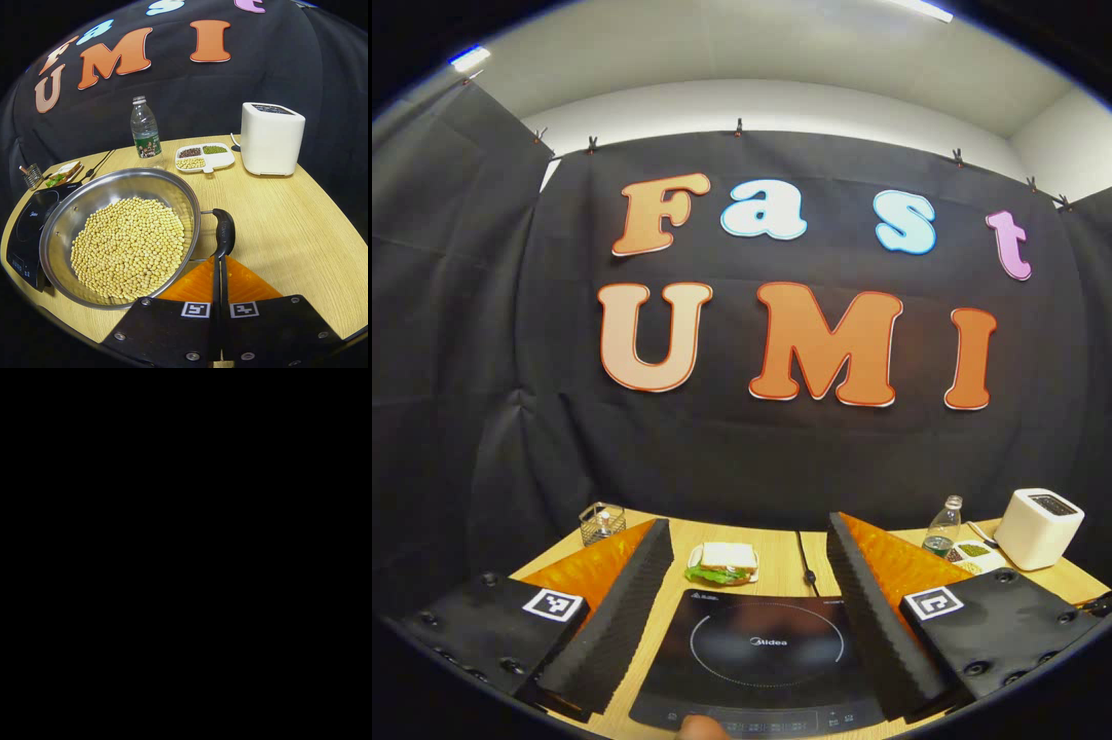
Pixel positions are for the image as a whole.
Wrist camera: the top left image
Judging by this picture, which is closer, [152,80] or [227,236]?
[227,236]

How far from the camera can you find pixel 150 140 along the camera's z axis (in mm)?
381

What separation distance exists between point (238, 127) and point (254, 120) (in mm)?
443

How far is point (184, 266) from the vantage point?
139 mm

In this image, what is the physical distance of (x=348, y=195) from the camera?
47.1 centimetres

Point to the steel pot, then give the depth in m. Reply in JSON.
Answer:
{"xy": [94, 192], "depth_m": 0.317}

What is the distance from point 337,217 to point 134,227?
0.39m

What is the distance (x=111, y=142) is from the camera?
29.30 inches

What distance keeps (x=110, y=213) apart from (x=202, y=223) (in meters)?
0.18

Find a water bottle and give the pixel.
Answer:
(144, 127)

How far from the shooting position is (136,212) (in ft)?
0.98

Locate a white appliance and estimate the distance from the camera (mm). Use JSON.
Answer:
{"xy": [272, 138], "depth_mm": 287}

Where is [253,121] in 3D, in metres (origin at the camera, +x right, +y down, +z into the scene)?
(0.135, -0.147, 0.289)

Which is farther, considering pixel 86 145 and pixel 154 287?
pixel 86 145

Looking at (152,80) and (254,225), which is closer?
(254,225)

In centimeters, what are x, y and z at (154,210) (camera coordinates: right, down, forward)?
(-5.6, 5.4, 29.8)

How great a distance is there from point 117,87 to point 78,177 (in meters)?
0.47

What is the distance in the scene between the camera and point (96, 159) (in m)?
0.66

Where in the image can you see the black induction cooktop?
(25,227)

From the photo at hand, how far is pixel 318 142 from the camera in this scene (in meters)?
0.59

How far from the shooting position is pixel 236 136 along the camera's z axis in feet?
2.02
